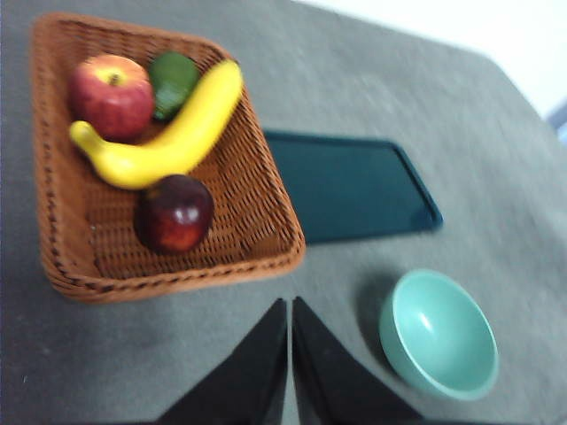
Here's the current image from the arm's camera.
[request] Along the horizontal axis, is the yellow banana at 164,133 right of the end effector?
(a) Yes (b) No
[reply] (b)
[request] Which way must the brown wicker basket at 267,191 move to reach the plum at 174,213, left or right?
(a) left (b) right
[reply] (a)
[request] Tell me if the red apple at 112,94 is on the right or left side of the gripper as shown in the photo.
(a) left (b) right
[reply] (a)
